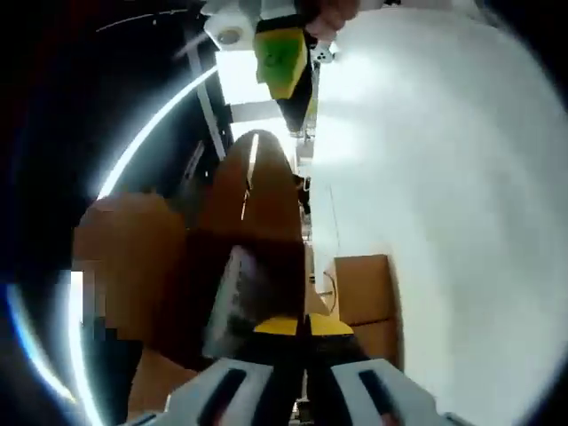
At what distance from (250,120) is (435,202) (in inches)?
196.59

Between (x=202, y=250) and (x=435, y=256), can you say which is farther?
(x=435, y=256)

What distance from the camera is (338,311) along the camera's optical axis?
0.225m

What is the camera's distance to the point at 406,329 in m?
0.184

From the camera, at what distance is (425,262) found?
6.55 inches

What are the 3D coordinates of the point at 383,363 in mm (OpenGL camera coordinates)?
(32, -51, -52)

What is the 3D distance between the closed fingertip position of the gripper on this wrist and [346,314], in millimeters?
133

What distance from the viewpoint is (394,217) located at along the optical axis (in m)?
0.235

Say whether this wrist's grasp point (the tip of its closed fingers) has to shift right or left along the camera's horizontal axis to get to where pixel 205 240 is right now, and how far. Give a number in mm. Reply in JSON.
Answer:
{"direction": "left", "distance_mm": 62}

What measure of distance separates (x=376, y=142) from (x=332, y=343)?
295mm

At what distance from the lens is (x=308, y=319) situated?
0.328ft

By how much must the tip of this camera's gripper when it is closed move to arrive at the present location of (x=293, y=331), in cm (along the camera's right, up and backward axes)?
(0.0, -0.1, 4.2)

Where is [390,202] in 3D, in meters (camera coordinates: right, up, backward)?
(0.132, 0.036, -0.245)

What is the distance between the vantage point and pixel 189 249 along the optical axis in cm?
11.8

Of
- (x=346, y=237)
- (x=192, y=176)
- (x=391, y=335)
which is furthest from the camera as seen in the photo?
(x=192, y=176)

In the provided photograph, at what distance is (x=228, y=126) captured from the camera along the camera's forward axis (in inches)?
163.36

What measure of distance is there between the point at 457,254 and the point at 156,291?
0.762ft

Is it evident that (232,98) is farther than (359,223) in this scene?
Yes

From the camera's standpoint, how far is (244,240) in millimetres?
119

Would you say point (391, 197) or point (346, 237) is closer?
point (391, 197)

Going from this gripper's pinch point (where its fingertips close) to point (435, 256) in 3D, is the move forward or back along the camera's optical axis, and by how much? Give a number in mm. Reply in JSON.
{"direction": "forward", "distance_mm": 26}

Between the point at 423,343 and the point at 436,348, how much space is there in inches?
0.91

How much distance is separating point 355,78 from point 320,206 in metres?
0.612

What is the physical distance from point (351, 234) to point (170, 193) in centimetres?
289.8

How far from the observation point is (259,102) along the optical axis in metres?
3.733

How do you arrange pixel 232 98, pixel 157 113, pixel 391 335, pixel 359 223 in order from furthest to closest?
pixel 232 98, pixel 157 113, pixel 359 223, pixel 391 335

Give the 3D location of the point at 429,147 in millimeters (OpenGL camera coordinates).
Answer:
(136, 83, -146)
